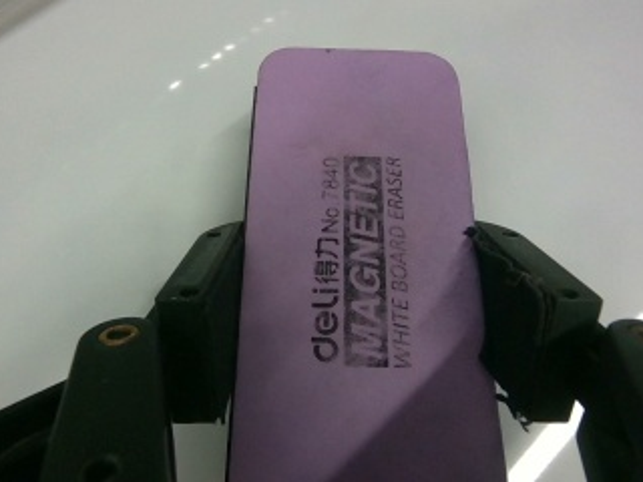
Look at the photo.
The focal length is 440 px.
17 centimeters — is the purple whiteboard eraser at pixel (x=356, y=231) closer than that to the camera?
yes
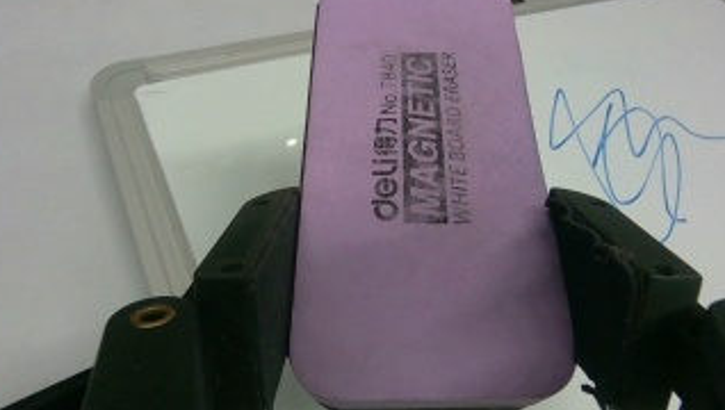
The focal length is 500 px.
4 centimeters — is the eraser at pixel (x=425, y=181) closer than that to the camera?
no
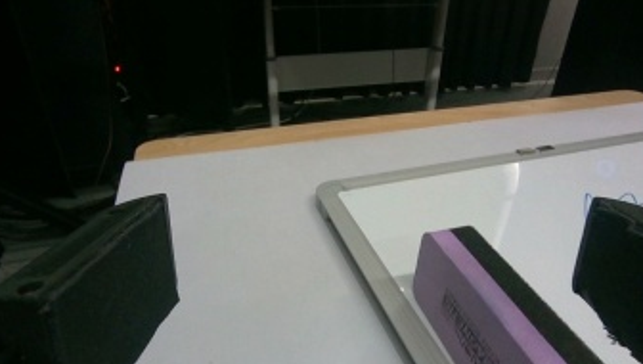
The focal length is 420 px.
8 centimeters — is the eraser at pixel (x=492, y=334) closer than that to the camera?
no
